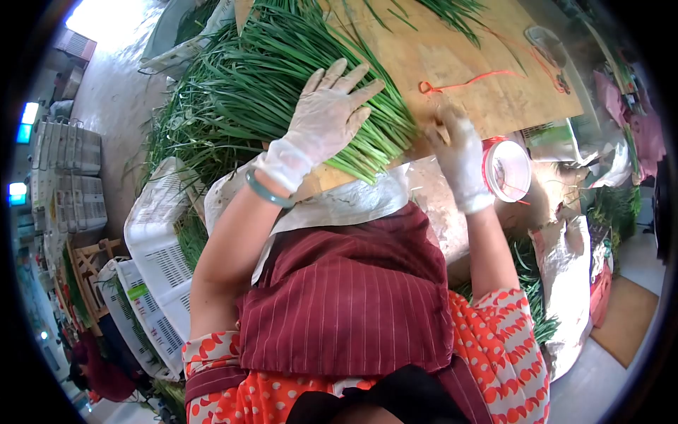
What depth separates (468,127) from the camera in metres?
0.218

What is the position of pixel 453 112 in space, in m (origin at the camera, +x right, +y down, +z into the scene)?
(0.145, -0.127, 0.232)

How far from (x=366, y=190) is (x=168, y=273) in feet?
2.703

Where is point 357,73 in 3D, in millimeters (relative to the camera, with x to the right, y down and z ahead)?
(20, -176, 237)

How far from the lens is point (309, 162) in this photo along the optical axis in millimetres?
236

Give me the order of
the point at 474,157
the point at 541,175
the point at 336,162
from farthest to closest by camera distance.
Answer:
the point at 541,175
the point at 336,162
the point at 474,157

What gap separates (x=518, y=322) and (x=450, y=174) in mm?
206

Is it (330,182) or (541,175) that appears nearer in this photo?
(330,182)

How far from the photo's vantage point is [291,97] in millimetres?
289

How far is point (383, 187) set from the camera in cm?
36.8

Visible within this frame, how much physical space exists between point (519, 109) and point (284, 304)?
1.744 feet

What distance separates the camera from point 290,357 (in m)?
0.140

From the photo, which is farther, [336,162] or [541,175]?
[541,175]

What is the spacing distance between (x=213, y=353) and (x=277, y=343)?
0.072 m

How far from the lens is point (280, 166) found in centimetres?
21.5

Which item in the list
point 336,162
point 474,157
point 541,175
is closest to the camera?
point 474,157

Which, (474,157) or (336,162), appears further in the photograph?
(336,162)

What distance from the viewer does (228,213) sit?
213 millimetres

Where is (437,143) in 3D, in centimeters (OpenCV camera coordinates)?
(12.2, -8.6, 24.9)

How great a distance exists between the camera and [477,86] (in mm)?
307

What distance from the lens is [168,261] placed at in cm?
66.3

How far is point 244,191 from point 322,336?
0.166 metres

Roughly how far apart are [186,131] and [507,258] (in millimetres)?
840
